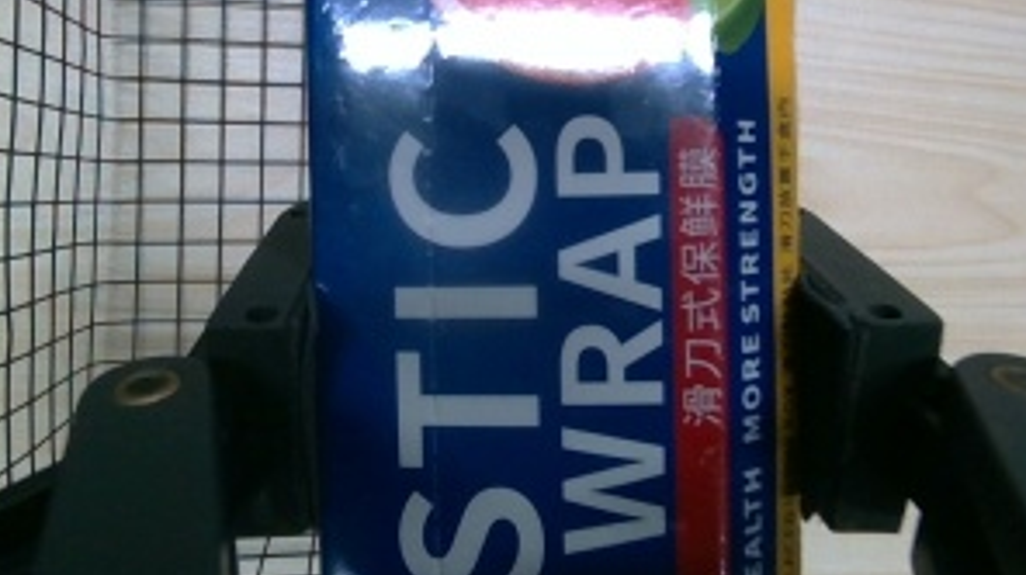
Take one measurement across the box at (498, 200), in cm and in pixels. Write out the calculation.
True size ≈ 4.7 cm
Edge pixels: (313, 202), (792, 198)
Size in the image = √((792 - 313)² + (202 - 198)²) = 479 px
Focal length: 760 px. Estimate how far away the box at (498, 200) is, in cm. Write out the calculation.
Depth = focal length × true size / size in the image = 760 × 4.7 / 479 = 7.5 cm
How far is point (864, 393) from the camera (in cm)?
6.9
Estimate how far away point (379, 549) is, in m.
0.07
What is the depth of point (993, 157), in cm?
28.0
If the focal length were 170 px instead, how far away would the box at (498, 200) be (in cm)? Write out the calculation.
Depth = focal length × true size / size in the image = 170 × 4.7 / 479 = 1.7 cm
